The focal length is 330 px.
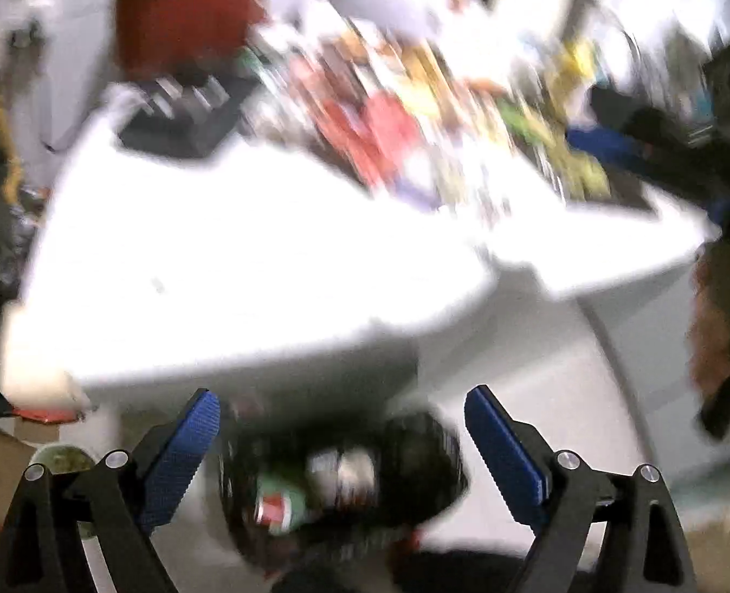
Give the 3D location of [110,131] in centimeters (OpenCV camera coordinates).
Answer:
(-24.4, -16.4, 22.4)

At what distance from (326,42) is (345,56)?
2.8 centimetres

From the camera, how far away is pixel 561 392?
3.821ft

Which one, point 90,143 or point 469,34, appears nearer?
point 90,143

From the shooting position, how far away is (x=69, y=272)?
0.471ft

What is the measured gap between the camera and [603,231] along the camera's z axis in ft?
1.244

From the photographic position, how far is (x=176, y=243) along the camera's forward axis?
7.02 inches

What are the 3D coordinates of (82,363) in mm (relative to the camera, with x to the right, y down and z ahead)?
(-143, 34, 121)

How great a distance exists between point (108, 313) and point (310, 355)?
0.382 ft

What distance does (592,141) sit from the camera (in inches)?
5.79

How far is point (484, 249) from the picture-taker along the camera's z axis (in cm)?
25.4

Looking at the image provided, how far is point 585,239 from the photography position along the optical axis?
337 millimetres

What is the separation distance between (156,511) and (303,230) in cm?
18.1

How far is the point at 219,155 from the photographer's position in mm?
233

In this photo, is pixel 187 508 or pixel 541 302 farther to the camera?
pixel 187 508

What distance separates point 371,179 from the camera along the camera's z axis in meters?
0.241

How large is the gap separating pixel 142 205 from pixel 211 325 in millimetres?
112

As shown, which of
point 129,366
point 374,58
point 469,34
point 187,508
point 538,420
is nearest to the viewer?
point 129,366

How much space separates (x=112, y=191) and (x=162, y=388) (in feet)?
0.513

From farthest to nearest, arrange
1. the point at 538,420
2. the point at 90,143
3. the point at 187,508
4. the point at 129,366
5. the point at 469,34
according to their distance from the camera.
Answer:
the point at 538,420 > the point at 187,508 > the point at 469,34 > the point at 90,143 > the point at 129,366

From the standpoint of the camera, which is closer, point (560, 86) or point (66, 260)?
point (66, 260)

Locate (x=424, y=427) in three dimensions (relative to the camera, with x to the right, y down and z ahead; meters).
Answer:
(0.113, 0.243, 0.580)

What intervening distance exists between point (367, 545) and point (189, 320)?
50.1 cm
